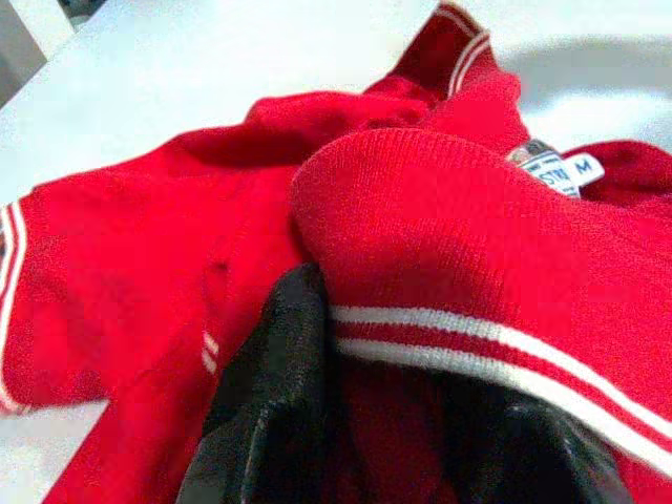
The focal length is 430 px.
The point at (526, 236) and the point at (45, 295): which of them is farther from the lens? Answer: the point at (45, 295)
From where this photo was taken, how far away is the point at (558, 182)? Answer: 12.4 centimetres
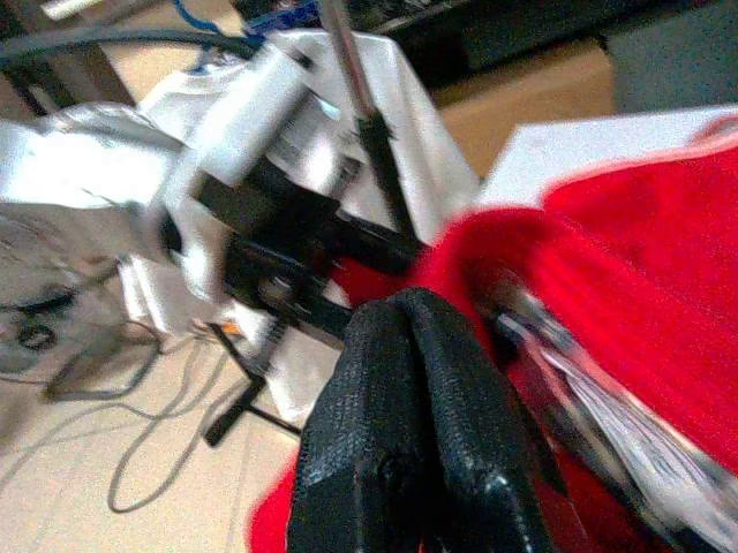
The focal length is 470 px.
The point at (92, 125) and the point at (409, 440): which of them is farther from the lens? Answer: the point at (92, 125)
From where this photo was taken, how far away is the point at (13, 163)? Answer: 19.7 centimetres
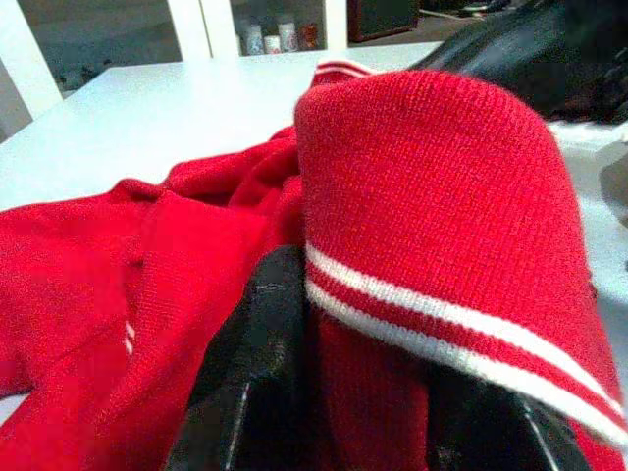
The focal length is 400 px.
The point at (215, 356) and the point at (177, 302): which of them is farther from the lens? Answer: the point at (177, 302)
From where this photo was taken, how far away is the point at (165, 291)? Answer: 11.2 centimetres
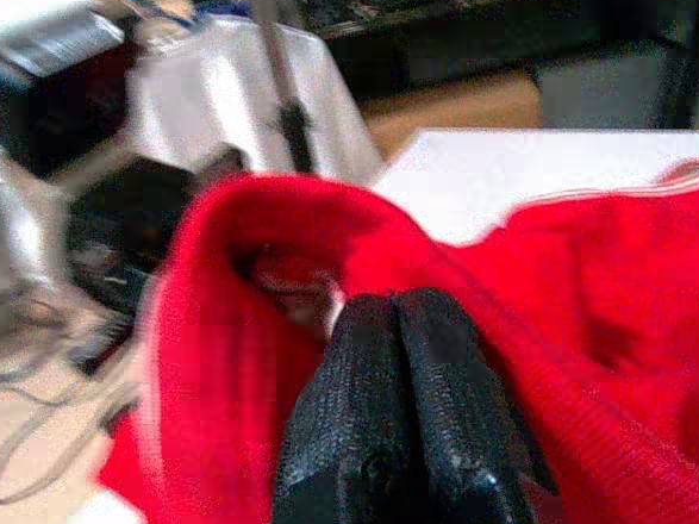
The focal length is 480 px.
The point at (679, 235) and the point at (189, 473): which of them is farther from the lens? Answer: the point at (679, 235)
From where this photo was taken, how far away is the point at (39, 251)? Answer: 15.7 centimetres
